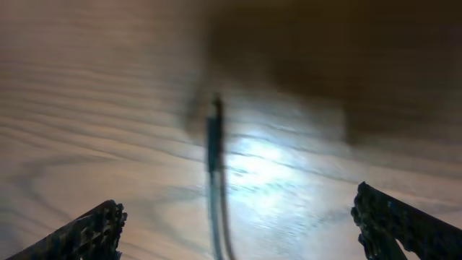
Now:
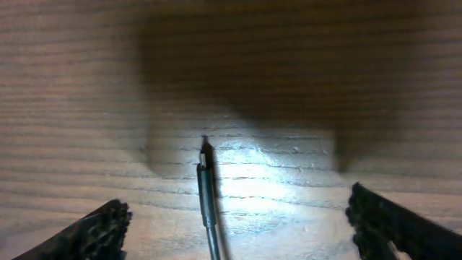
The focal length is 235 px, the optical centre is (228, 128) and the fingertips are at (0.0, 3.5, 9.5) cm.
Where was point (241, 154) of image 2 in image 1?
[249, 113]
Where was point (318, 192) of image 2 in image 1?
[316, 159]
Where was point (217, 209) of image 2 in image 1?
[220, 163]
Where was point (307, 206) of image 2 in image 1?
[302, 171]
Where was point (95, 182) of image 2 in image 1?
[124, 126]
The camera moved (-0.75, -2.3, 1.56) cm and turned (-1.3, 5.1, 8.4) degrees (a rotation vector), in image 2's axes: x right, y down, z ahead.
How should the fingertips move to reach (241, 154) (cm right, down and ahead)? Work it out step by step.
Same point in image 1: (249, 113)
Lens distortion: small
Corrected for the turn = (249, 113) rotated by (1.3, -5.1, -8.4) degrees = (225, 106)
Shift in y = 106 − 154 = -48 px
Pixels from centre = 106 − 128 = -22 px
Depth = (focal length × move down − pixels from centre × move ahead) ÷ shift = (235 × (-2.3) − (-22) × 1.56) ÷ (-48) = (-540.5 − (-34.32)) ÷ (-48) = -506.18 ÷ (-48) = 10.5 cm
Right of the camera = (x − centre x) × depth ÷ focal length = (241 − 228) × 10.5 ÷ 235 = 0.6 cm
Down from the camera = (y − centre y) × depth ÷ focal length = (154 − 128) × 10.5 ÷ 235 = 1.2 cm
Offset = (right, down, depth) − fingertips = (0.6, 1.2, 10.5) − (0.0, 3.5, 9.5) = (0.6, -2.3, 1.0) cm
Is that point where the fingertips would close? no
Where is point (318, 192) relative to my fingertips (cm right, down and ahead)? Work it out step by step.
Same point in image 1: (316, 159)
Lens distortion: small
Corrected for the turn = (316, 159) rotated by (1.3, -5.1, -8.4) degrees = (296, 142)
Shift in y = 142 − 192 = -50 px
Pixels from centre = 142 − 128 = 14 px
Depth = (focal length × move down − pixels from centre × move ahead) ÷ shift = (235 × (-2.3) − 14 × 1.56) ÷ (-50) = (-540.5 − 21.84) ÷ (-50) = -562.34 ÷ (-50) = 11.2 cm
Right of the camera = (x − centre x) × depth ÷ focal length = (318 − 228) × 11.2 ÷ 235 = 4.3 cm
Down from the camera = (y − centre y) × depth ÷ focal length = (192 − 128) × 11.2 ÷ 235 = 3.1 cm
Offset = (right, down, depth) − fingertips = (4.3, 3.1, 11.2) − (0.0, 3.5, 9.5) = (4.3, -0.4, 1.7) cm
Is that point where the fingertips would close? no
